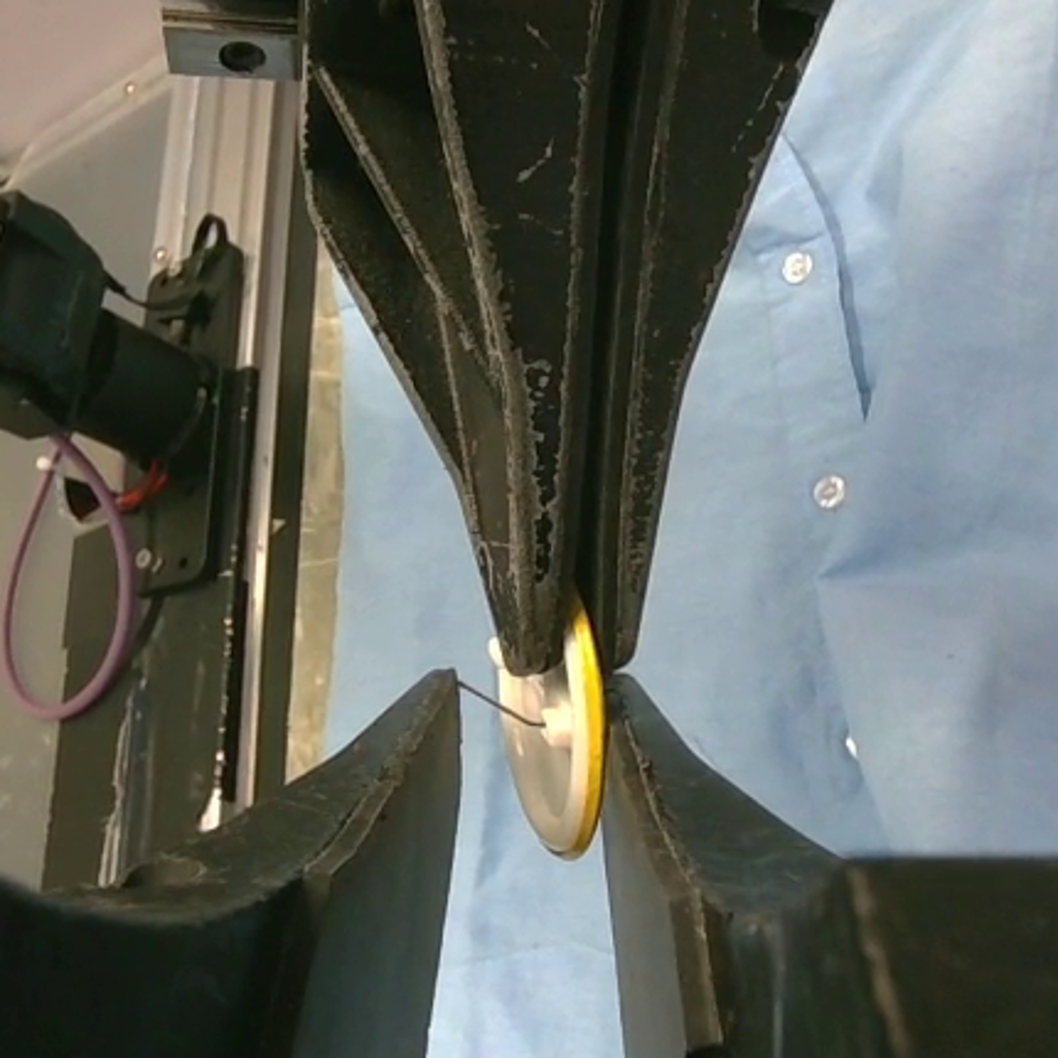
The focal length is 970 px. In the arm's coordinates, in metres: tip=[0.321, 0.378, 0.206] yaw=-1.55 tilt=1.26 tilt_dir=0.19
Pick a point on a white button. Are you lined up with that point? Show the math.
White button: pixel (823, 485)
Going straight down, the gripper lands at: (824, 805)
Error right in the image ≈ 0.010 m
Error up in the image ≈ 0.106 m
Image right, in the arm's axes = (cos(yaw), sin(yaw)) = (cos(-1.55), sin(-1.55)) = (0.021, -1.000)
Image up, in the arm's axes = (-sin(yaw), cos(yaw)) = (1.000, 0.021)
Move = error right × image right + error up × image up = 0.010 × (0.021, -1.000) + 0.106 × (1.000, 0.021) = (0.106, -0.008) m
Target = tip + move = (0.321, 0.378) + (0.106, -0.008) = (0.427, 0.370) m
Length of the move = √(0.106² + (-0.008)²) = 0.106 m
Lined up (within 0.02 m)? 0.106 ≥ 0.02, so no
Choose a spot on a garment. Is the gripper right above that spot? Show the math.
Garment: pixel (997, 517)
Going straight down, the gripper lands at: (824, 805)
Error right in the image ≈ 0.063 m
Error up in the image ≈ 0.079 m
Image right, in the arm's axes = (cos(yaw), sin(yaw)) = (cos(-1.55), sin(-1.55)) = (0.021, -1.000)
Image up, in the arm's axes = (-sin(yaw), cos(yaw)) = (1.000, 0.021)
Move = error right × image right + error up × image up = 0.063 × (0.021, -1.000) + 0.079 × (1.000, 0.021) = (0.080, -0.061) m
Target = tip + move = (0.321, 0.378) + (0.080, -0.061) = (0.401, 0.317) m
Length of the move = √(0.080² + (-0.061)²) = 0.101 m
Lined up (within 0.02 m)? 0.101 ≥ 0.02, so no
